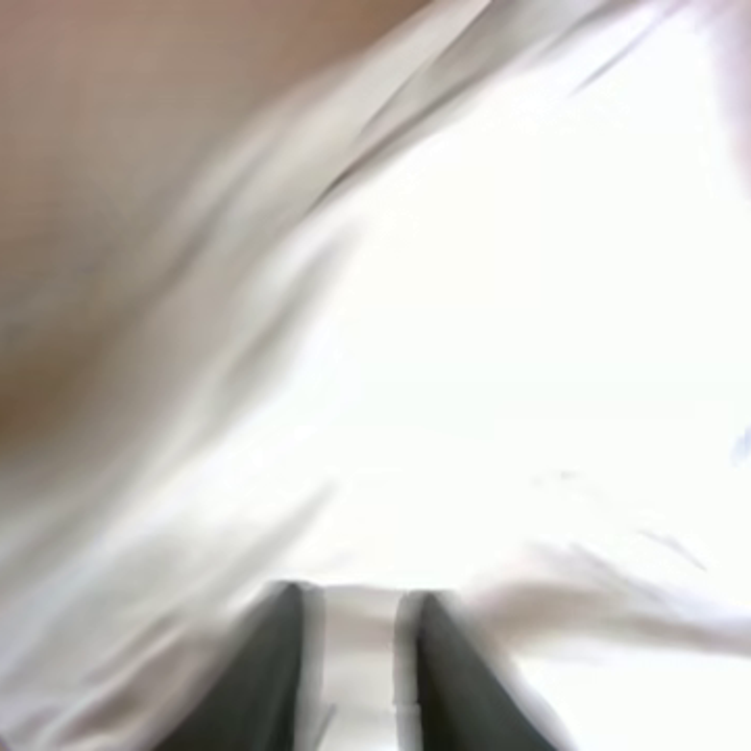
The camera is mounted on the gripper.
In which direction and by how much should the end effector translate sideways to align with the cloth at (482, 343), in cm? Looks like 4.0 centimeters to the right.
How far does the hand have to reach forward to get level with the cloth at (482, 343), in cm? Looks like 13.3 centimeters.
